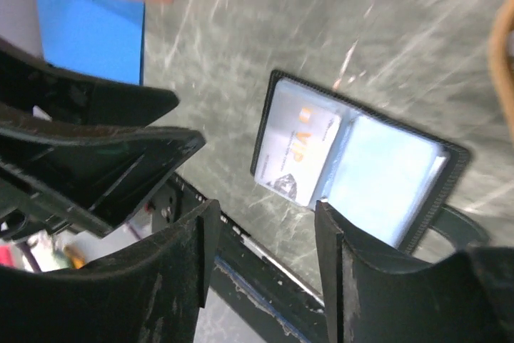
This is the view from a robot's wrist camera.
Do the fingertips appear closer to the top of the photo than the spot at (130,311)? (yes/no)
yes
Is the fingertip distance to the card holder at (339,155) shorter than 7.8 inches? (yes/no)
yes
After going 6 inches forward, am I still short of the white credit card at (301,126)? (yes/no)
no
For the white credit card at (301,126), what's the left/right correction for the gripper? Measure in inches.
0.9 right
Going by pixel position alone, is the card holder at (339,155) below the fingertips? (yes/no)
no
